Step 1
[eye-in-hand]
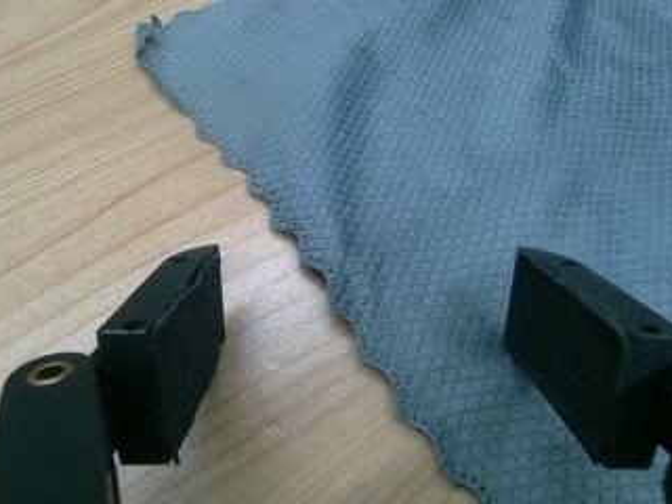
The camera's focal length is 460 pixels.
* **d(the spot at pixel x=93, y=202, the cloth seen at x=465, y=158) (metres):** 0.106
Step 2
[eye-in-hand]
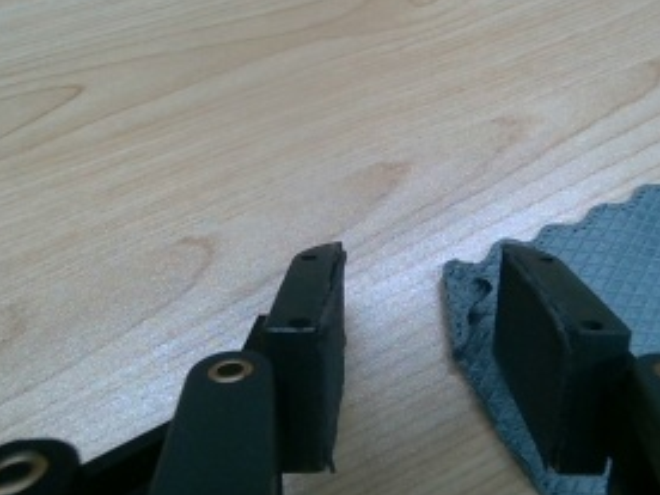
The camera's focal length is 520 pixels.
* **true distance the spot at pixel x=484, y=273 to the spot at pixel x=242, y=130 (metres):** 0.073
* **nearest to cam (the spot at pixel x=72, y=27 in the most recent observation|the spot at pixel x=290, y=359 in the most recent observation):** spot at pixel x=290, y=359 in the most recent observation
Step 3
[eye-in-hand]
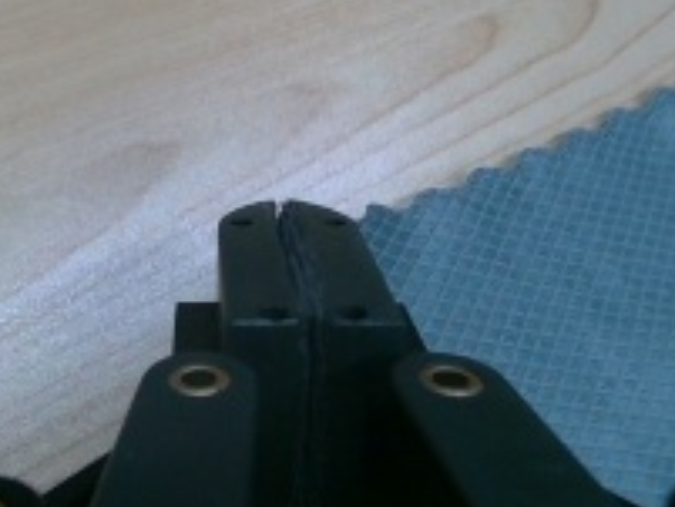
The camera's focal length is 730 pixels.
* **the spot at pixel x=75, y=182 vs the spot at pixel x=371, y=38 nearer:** spot at pixel x=75, y=182
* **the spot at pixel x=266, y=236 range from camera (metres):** 0.097
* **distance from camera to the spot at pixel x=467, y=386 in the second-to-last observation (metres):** 0.105
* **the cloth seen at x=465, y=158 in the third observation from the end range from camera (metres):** 0.134
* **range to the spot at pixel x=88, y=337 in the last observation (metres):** 0.115
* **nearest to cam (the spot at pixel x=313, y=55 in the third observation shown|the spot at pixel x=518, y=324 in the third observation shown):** spot at pixel x=518, y=324 in the third observation shown
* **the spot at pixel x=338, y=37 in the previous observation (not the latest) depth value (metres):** 0.155
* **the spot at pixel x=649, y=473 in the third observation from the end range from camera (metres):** 0.081
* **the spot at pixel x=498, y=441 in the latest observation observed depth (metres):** 0.067
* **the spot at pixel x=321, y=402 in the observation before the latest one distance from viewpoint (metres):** 0.073
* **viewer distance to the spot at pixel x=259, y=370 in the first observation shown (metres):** 0.102
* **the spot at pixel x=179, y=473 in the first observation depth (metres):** 0.091
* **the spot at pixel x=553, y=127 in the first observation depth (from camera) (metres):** 0.140
